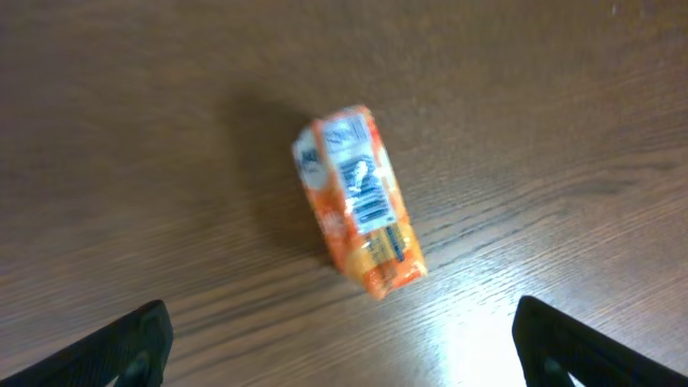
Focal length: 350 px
Please estimate the real-world length of the barcode seen at (x=373, y=214), taking its longest visible dimension. Answer in m.
about 0.028 m
If I'm looking through this camera, how far away is the barcode seen at (x=373, y=214) in m?
about 0.133 m
Depth to the small crinkled packet seen at (x=338, y=148), please. Answer in m.
about 0.131 m
Do you know how wide the barcode seen at (x=373, y=214) is in m?
about 0.015 m
